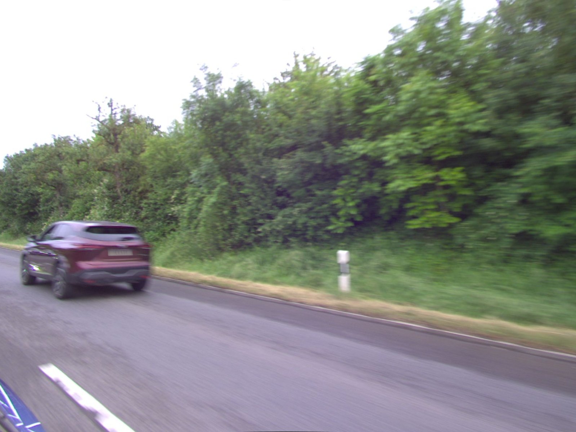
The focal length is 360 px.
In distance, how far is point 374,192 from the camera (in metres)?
13.1

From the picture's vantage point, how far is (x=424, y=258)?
9908 millimetres

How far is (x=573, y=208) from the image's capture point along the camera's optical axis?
7.90 metres

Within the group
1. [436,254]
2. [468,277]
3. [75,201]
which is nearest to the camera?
[468,277]

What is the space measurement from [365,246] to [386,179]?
92.2 inches

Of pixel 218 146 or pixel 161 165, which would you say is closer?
pixel 218 146

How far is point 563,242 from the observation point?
8.14m

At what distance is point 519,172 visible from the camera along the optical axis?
9.39 m

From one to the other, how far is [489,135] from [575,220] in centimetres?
279

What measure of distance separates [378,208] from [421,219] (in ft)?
7.34

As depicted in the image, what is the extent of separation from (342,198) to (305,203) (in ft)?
5.02

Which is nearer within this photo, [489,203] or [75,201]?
[489,203]

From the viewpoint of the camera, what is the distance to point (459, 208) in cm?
1045

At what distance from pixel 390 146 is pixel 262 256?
5562 mm

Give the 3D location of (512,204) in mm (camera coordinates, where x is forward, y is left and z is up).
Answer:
(8732, -5459, 276)

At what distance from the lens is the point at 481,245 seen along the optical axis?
9.37m

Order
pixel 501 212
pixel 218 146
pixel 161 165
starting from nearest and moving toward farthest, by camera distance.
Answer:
pixel 501 212 → pixel 218 146 → pixel 161 165

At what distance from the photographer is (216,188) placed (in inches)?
561

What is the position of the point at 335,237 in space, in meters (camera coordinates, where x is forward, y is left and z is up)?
(12.57, -1.67, -0.75)

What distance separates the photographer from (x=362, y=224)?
13429 mm

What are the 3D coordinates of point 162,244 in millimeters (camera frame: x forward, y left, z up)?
(6566, 2287, -509)

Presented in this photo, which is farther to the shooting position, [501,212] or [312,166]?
[312,166]

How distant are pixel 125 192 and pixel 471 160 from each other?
18.7 m
